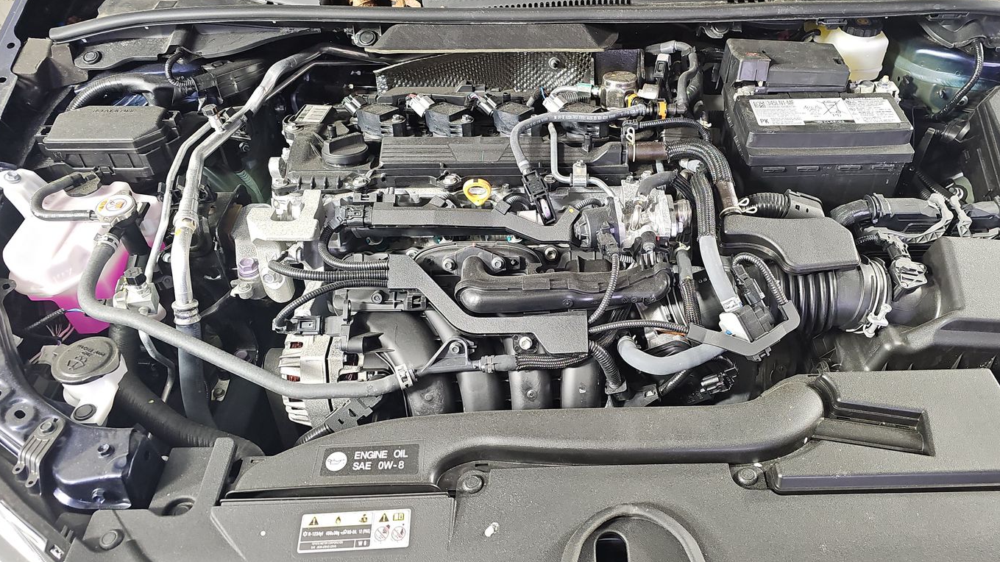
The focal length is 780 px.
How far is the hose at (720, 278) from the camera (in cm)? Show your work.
Edge pixels: (703, 235), (733, 311)
Actual span ≈ 9.0 cm
Apparent span = √((733 − 703)² + (311 − 235)²) = 82 px
Depth = focal length × actual span / apparent span = 780 × 9.0 / 82 = 85.6 cm
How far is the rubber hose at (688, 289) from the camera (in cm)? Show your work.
Edge pixels: (680, 245), (694, 323)
Actual span ≈ 9.3 cm
Apparent span = √((694 − 680)² + (323 − 245)²) = 79 px
Depth = focal length × actual span / apparent span = 780 × 9.3 / 79 = 91.8 cm
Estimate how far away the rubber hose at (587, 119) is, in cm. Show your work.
Edge pixels: (518, 169), (644, 105)
Actual span ≈ 16.3 cm
Apparent span = √((644 − 518)² + (169 − 105)²) = 141 px
Depth = focal length × actual span / apparent span = 780 × 16.3 / 141 = 90.2 cm
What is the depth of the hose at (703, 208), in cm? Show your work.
Edge pixels: (699, 168), (708, 235)
Actual span ≈ 7.8 cm
Apparent span = √((708 − 699)² + (235 − 168)²) = 68 px
Depth = focal length × actual span / apparent span = 780 × 7.8 / 68 = 89.5 cm
